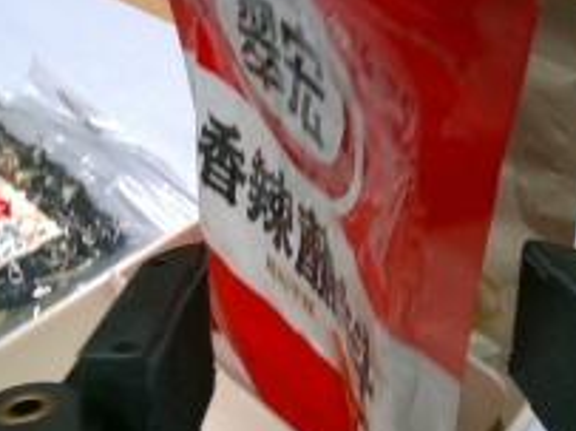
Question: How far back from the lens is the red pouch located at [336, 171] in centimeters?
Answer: about 12.5 cm

